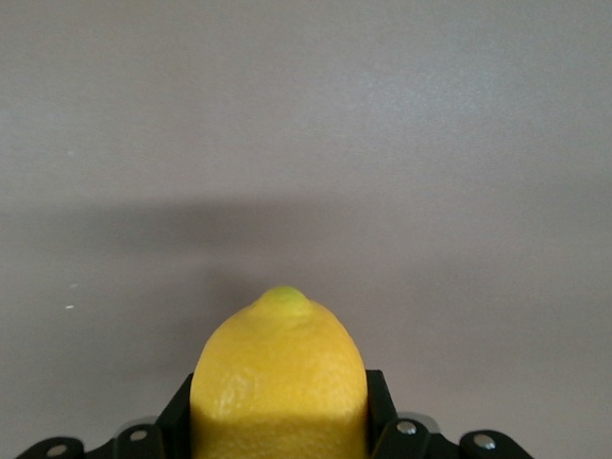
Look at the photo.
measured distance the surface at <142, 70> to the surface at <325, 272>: 6 in
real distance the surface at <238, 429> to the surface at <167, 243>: 6 in
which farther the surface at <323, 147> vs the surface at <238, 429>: the surface at <323, 147>
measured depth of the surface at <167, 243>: 10 in
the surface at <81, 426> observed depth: 11 in
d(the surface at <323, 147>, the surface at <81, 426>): 9 in
